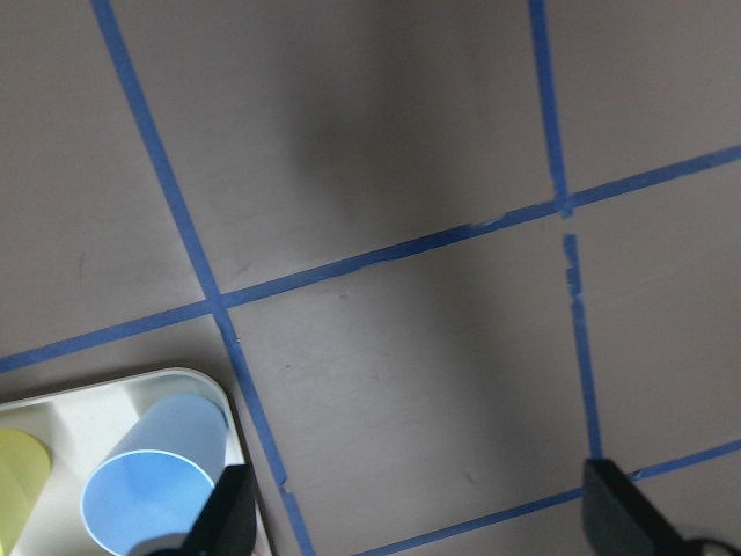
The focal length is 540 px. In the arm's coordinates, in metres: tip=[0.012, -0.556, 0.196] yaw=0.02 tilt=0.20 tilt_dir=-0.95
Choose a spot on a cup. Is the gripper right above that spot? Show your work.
Cup: pixel (147, 492)
Where the gripper would land: (358, 281)
Gap right in the image ≈ -0.145 m
Gap up in the image ≈ -0.126 m
Image right, in the arm's axes = (cos(yaw), sin(yaw)) = (cos(0.02), sin(0.02)) = (1.000, 0.020)
Image up, in the arm's axes = (-sin(yaw), cos(yaw)) = (-0.020, 1.000)
Move = gap right × image right + gap up × image up = -0.145 × (1.000, 0.020) + (-0.126) × (-0.020, 1.000) = (-0.142, -0.129) m
Goal = tip + move = (0.012, -0.556) + (-0.142, -0.129) = (-0.130, -0.685) m
Length of the move = √((-0.142)² + (-0.129)²) = 0.192 m
Lined up (within 0.02 m)? 0.192 ≥ 0.02, so no
